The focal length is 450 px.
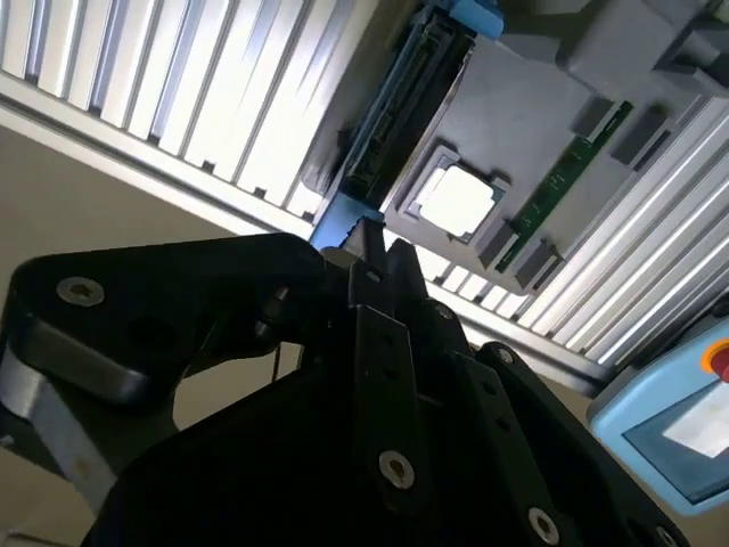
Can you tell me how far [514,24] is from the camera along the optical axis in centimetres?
26.9

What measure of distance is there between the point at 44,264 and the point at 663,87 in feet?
1.131

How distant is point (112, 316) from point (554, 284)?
1.190 ft

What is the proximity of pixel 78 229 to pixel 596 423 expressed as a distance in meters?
0.465

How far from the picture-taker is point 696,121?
1.008ft

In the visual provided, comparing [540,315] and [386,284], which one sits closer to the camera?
[386,284]

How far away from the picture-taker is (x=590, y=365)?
41.9 cm

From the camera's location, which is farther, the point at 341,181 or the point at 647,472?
the point at 647,472

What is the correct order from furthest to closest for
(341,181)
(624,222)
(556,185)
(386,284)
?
(624,222), (556,185), (341,181), (386,284)

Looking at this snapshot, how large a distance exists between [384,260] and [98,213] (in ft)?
0.977

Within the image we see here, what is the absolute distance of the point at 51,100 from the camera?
0.297 meters

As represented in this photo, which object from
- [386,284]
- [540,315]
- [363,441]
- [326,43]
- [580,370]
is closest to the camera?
[363,441]

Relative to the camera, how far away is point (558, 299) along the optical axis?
0.381m

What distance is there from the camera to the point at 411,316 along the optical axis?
118mm

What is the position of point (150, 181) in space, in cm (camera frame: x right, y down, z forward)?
(-15.6, -7.0, 32.5)

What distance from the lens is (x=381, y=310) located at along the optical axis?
0.333 ft

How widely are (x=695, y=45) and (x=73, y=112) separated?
39.1 centimetres

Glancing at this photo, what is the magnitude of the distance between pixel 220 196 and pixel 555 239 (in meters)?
0.257

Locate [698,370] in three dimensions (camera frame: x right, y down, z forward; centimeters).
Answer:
(27.7, 7.8, 37.0)

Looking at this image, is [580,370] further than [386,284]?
Yes

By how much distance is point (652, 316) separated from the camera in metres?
0.391

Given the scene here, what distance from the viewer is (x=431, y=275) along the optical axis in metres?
0.367

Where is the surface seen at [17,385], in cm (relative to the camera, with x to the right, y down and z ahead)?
(-5.2, 1.6, 6.7)
